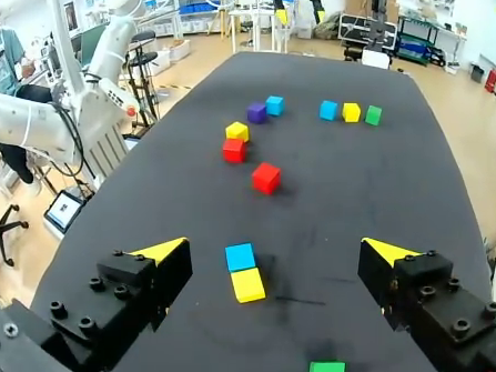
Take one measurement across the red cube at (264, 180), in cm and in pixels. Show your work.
Real size ≈ 4.1 cm
Opposite edges: (259, 190), (272, 166)
Size in the image = √((272 − 259)² + (190 − 166)²) = 27 px
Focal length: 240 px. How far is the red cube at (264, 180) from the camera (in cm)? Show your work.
Depth = focal length × real size ÷ size in the image = 240 × 4.1 ÷ 27 = 36.4 cm
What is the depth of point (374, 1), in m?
2.042
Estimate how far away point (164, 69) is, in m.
2.571
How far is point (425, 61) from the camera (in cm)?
329.7
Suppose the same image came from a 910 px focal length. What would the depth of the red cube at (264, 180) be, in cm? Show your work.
Depth = focal length × real size ÷ size in the image = 910 × 4.1 ÷ 27 = 138.2 cm
